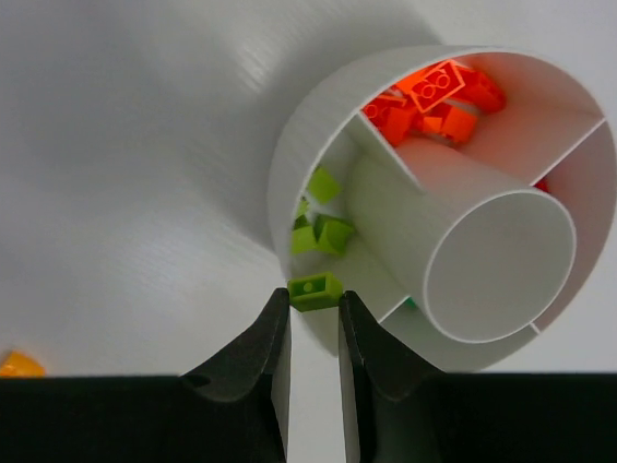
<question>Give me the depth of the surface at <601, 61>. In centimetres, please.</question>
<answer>26 centimetres from the camera.</answer>
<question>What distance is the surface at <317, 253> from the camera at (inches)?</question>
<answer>Roughly 9 inches.</answer>
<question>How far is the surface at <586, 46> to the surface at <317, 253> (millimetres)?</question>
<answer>My estimate is 206 millimetres.</answer>
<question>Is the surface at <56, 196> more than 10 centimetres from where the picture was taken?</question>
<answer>Yes.</answer>
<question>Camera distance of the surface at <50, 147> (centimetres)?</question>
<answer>Somewhere near 21 centimetres.</answer>
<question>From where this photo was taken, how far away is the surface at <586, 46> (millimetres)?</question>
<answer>It's 251 millimetres away.</answer>
